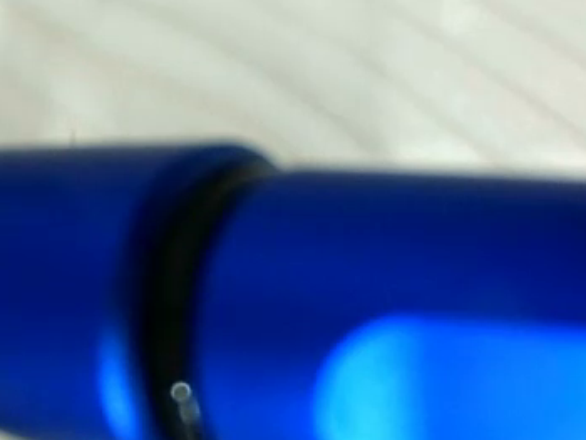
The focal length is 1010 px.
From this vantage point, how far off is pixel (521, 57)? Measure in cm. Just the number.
11.9

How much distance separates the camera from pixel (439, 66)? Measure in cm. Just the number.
12.6

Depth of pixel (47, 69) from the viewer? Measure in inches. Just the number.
6.7

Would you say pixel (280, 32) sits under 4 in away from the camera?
no

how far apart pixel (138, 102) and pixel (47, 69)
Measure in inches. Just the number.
0.9

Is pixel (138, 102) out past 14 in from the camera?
no

